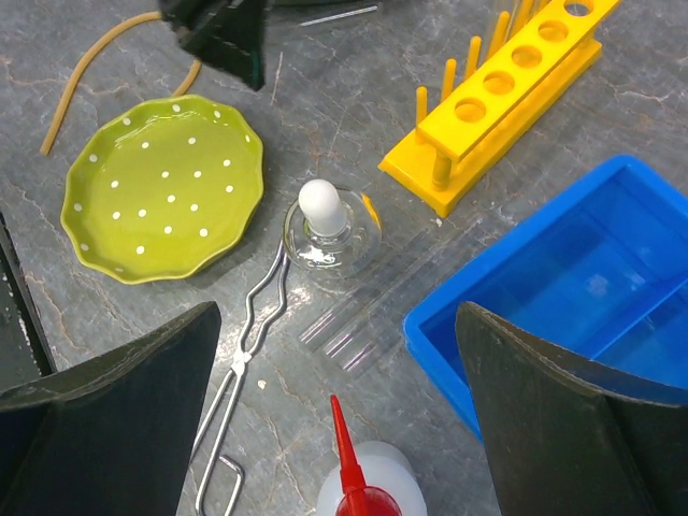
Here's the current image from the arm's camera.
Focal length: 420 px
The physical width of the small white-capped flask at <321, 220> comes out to 7.6cm.
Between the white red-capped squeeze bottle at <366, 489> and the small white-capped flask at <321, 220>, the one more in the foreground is the white red-capped squeeze bottle.
